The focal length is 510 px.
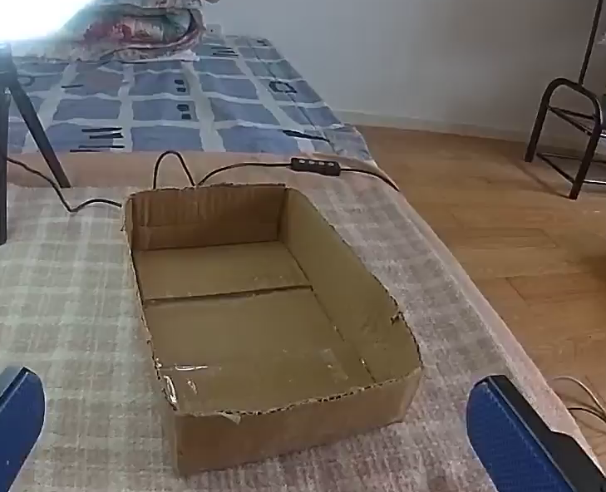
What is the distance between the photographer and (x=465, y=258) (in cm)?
123.0

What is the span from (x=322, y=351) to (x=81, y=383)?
18.4 centimetres

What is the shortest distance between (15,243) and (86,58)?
0.832 metres

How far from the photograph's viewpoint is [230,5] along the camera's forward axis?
1580 mm

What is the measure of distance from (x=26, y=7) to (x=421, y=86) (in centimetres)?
173.6

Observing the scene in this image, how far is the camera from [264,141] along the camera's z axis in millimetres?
805

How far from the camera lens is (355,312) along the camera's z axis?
16.05 inches

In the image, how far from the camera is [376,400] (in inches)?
11.93

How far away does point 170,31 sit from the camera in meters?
1.139

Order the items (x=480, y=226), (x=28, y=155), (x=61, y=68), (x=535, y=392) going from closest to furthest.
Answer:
(x=535, y=392), (x=28, y=155), (x=61, y=68), (x=480, y=226)

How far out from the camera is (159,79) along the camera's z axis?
1037mm

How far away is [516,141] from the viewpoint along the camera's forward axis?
2.129m

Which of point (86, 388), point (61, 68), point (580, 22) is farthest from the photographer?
point (580, 22)

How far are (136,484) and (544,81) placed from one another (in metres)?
2.276

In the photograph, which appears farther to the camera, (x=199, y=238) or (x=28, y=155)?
(x=28, y=155)

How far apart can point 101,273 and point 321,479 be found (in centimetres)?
27.0

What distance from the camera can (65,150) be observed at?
683 mm

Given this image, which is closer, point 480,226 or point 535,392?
point 535,392

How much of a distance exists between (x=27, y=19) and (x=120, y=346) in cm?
31.6

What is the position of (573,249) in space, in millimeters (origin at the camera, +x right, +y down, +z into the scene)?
(801, 19, 1358)

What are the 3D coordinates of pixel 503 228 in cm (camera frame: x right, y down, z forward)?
(57.9, -4.6, 139.9)

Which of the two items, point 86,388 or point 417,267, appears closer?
point 86,388

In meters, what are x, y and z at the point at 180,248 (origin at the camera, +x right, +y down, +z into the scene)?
(-0.117, 0.003, 0.484)
